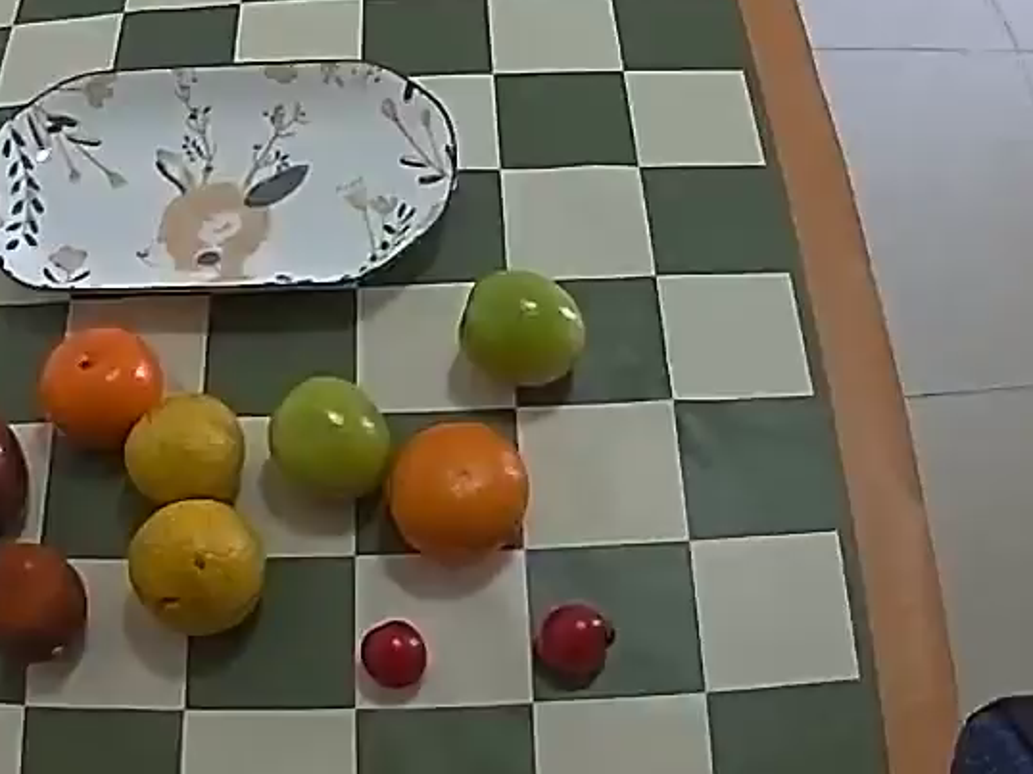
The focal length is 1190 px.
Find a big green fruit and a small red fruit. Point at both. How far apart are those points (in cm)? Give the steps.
Big green fruit: pixel (525, 331), depth: about 56.1 cm
Small red fruit: pixel (386, 652), depth: about 51.1 cm
Difference across the image: about 15.6 cm
Depth difference = 56.1 - 51.1 = 5.0 cm
Total distance = sqrt(difference across the image^2 + depth difference^2) = sqrt(15.6^2 + 5.0^2) = 16.4 cm
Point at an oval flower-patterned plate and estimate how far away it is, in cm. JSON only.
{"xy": [141, 175], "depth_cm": 66.1}
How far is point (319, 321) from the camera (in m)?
0.620
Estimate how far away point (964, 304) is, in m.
1.460
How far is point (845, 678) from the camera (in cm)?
51.9
